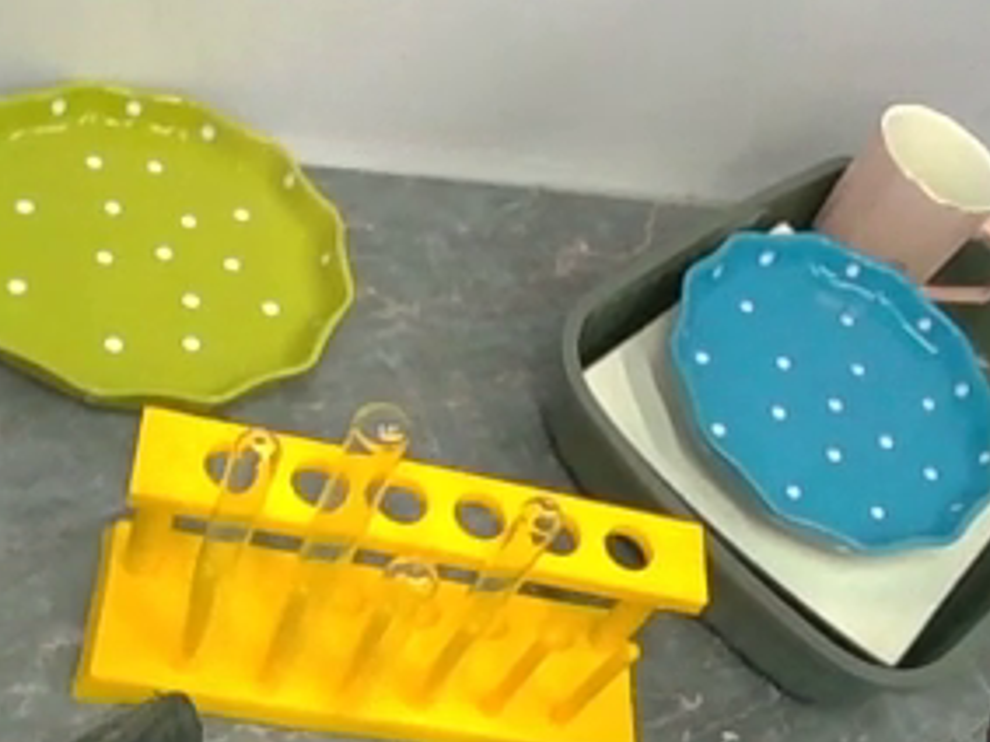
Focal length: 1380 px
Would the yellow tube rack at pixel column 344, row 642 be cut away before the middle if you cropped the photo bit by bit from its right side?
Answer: no
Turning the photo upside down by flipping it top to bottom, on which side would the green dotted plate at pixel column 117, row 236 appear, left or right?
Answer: left
